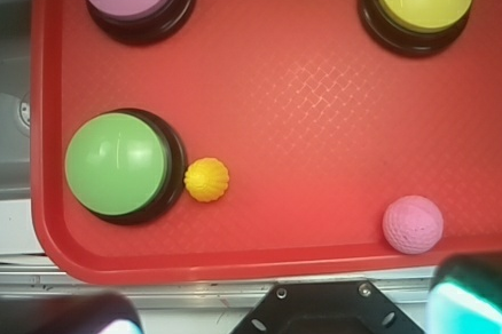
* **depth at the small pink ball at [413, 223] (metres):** 0.262
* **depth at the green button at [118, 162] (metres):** 0.254
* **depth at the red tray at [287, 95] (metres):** 0.294
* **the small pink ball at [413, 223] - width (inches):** 1.7
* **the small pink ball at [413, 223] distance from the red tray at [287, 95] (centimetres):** 13.4
